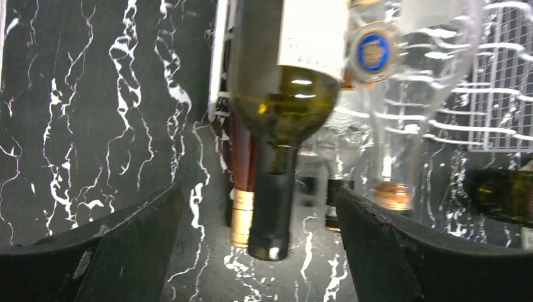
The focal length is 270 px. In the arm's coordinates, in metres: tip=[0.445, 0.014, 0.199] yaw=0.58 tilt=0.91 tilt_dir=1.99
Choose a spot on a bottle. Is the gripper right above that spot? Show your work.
Bottle: pixel (287, 46)
Going straight down, the gripper lands at: (231, 171)
Error right in the picture ~ 0.015 m
Error up in the picture ~ 0.075 m
Picture right, in the arm's axes = (cos(yaw), sin(yaw)) = (cos(0.58), sin(0.58)) = (0.836, 0.548)
Picture up, in the arm's axes = (-sin(yaw), cos(yaw)) = (-0.548, 0.836)
Move = error right * picture right + error up * picture up = 0.015 * (0.836, 0.548) + 0.075 * (-0.548, 0.836) = (-0.029, 0.071) m
New position = tip + move = (0.445, 0.014) + (-0.029, 0.071) = (0.416, 0.085) m
Length of the move = sqrt((-0.029)**2 + 0.071**2) = 0.077 m
Lined up (within 0.02 m)? 0.077 >= 0.02, so no
